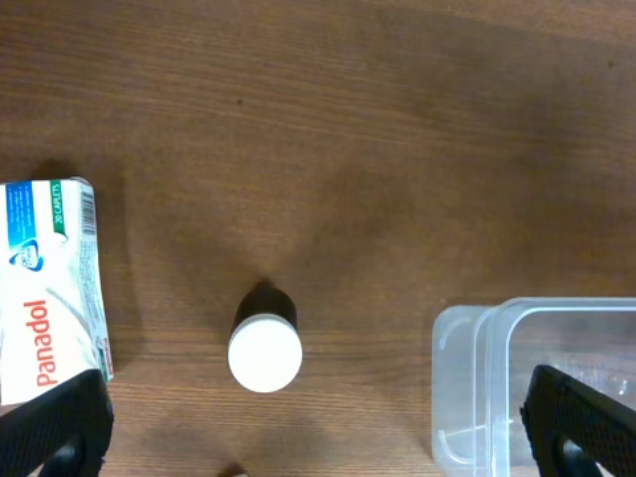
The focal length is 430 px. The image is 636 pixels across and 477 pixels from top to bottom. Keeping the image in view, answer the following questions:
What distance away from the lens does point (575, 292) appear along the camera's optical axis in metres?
0.319

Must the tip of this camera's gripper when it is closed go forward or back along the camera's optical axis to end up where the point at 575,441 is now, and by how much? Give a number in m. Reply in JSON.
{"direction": "back", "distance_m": 0.018}

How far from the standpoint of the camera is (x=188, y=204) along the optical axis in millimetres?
284

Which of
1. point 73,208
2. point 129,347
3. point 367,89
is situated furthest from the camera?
point 367,89

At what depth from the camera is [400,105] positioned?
0.313 meters

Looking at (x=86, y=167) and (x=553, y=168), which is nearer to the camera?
(x=86, y=167)

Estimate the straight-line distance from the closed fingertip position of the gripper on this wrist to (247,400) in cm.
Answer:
20.0

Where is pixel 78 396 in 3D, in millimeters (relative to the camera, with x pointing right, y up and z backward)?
(-47, -31, -84)

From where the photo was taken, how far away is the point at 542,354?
0.310 m

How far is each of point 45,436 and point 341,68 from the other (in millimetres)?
290

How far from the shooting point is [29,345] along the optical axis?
0.760 feet

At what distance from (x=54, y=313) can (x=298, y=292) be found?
0.464ft

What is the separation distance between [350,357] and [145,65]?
0.240 meters

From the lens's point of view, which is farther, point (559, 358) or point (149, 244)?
point (559, 358)

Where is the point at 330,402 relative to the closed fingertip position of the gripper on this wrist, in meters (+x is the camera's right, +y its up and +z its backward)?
(0.008, -0.074, -0.189)

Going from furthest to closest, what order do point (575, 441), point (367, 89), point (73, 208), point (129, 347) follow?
point (367, 89) → point (129, 347) → point (73, 208) → point (575, 441)

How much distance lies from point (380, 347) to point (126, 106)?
0.234m

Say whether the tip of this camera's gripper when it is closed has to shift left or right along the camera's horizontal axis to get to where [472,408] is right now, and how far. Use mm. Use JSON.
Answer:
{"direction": "right", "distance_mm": 80}

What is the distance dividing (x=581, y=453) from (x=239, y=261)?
23.0 centimetres

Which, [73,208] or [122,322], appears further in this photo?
[122,322]

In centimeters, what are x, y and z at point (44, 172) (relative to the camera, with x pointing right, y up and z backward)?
(-17.3, 4.2, -27.2)

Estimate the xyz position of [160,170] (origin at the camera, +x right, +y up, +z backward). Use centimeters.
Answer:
(-10.3, 4.5, -28.3)

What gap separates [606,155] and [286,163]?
0.828 feet

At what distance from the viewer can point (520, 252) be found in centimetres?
31.5

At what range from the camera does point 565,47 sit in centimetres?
33.9

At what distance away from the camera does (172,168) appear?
285mm

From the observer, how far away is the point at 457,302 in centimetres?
30.4
